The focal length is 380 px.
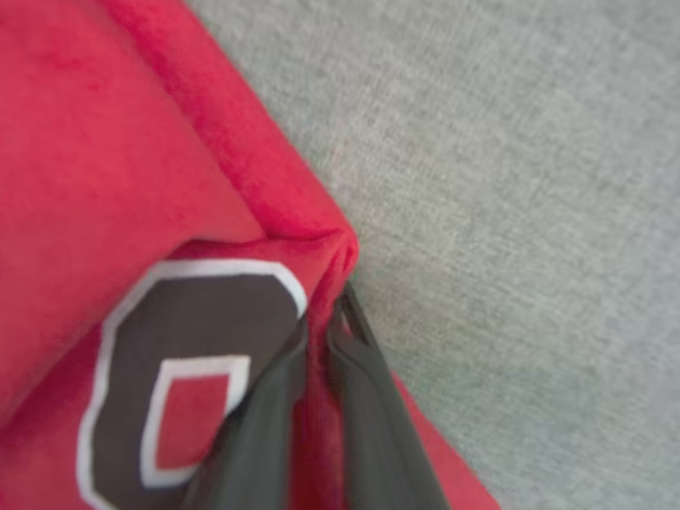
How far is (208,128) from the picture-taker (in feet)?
0.24

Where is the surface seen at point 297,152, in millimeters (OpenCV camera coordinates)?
(-9, -23, 83)

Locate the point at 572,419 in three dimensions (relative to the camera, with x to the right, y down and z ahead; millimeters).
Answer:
(65, 46, 113)

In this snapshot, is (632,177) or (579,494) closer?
(632,177)

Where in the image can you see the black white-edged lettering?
[193, 314]

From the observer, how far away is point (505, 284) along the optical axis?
9.8 cm

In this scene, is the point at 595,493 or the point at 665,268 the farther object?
the point at 595,493

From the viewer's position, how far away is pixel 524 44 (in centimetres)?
8.3

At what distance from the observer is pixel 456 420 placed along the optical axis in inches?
4.29

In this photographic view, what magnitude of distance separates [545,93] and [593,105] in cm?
1.2

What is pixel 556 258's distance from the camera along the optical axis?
98 millimetres

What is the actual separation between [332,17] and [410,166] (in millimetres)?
35

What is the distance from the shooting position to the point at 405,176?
8.7cm

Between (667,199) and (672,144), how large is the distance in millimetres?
13

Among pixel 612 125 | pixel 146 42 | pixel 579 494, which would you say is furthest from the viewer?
pixel 579 494

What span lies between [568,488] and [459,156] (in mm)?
108

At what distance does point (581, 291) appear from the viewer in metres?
0.10

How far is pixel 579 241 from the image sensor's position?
97 mm
